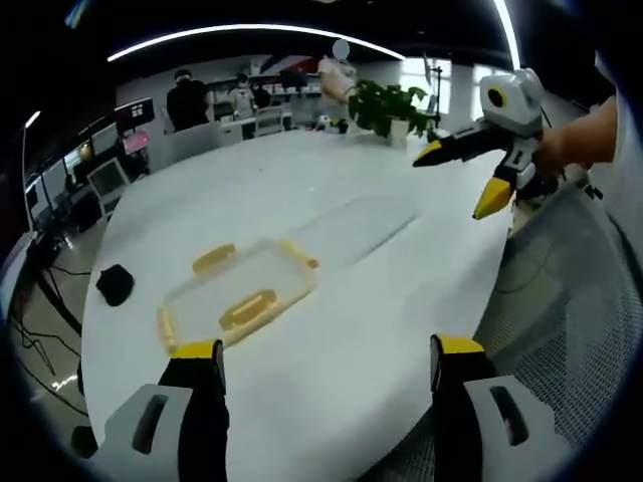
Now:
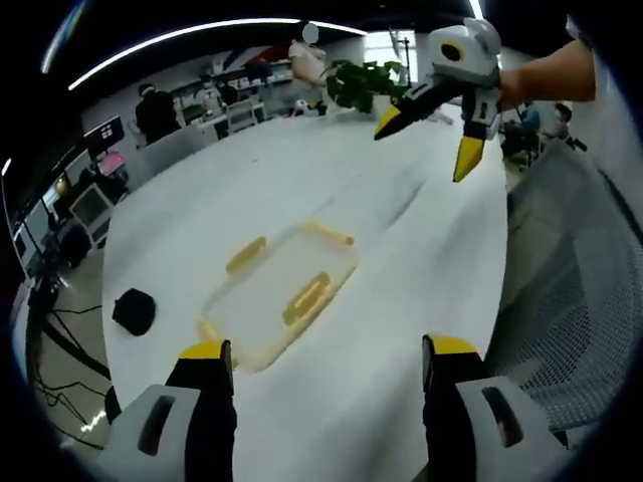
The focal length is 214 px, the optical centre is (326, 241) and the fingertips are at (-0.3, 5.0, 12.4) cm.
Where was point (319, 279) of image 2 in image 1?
[263, 294]
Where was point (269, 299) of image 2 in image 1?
[221, 303]
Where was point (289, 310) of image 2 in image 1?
[226, 317]
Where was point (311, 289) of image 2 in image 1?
[253, 302]
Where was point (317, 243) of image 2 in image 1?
[283, 260]
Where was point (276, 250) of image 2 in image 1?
[245, 260]
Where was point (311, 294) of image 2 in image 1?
[252, 306]
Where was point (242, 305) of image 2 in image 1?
[199, 303]
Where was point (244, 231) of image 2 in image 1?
[230, 233]
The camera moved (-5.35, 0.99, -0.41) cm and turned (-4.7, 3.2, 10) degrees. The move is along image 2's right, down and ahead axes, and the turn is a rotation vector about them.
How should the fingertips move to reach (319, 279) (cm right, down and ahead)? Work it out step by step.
In image 1: (263, 294)
Lens distortion: small
Without the rotation = (263, 294) rotated by (4.7, -3.2, -10) degrees = (260, 288)
Shift in x = 260 - 319 = -59 px
Pixels from centre = 260 - 326 = -66 px
Depth = (focal length · move right - pixels from centre · move ahead) / shift = (214 · (-5.35) - (-66) · (-0.41)) / (-59) = (-1144.9 - 27.06) / (-59) = -1171.96 / (-59) = 19.9 cm
Right of the camera = (x - centre x) · depth / focal length = (319 - 326) · 19.9 / 214 = -0.7 cm
Down from the camera = (y - centre y) · depth / focal length = (279 - 241) · 19.9 / 214 = 3.5 cm
From the fingertips = (right, down, depth) - fingertips = (-0.7, 3.5, 19.9) - (-0.3, 5.0, 12.4) = (-0.4, -1.5, 7.5) cm
Would the fingertips close on that exact spot? no
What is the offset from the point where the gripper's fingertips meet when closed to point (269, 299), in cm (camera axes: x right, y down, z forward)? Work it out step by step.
In image 1: (221, 303)
Lens distortion: too large to triangulate
Depth ≈ 21.5 cm
Right of the camera ≈ -6.1 cm
Down from the camera ≈ 6.1 cm
From the fingertips = (right, down, depth) - fingertips = (-6.1, 6.1, 21.5) - (-0.3, 5.0, 12.4) = (-5.8, 1.1, 9.1) cm
Would the fingertips close on that exact spot? no
